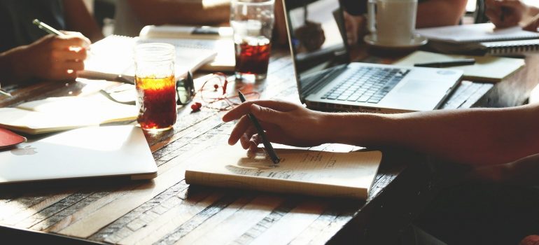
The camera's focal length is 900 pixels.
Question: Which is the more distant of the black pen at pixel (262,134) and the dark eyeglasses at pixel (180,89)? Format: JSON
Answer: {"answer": "dark eyeglasses"}

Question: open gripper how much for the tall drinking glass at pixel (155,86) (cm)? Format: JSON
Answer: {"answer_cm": 5.2}

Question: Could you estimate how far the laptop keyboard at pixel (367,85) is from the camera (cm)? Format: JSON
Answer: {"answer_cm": 137.7}

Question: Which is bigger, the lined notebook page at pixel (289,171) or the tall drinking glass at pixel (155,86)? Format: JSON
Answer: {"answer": "lined notebook page"}

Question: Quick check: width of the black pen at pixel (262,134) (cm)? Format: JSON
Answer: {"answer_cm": 0.8}

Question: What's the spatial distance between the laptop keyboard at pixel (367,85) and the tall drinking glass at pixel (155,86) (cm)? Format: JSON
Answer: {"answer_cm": 35.7}

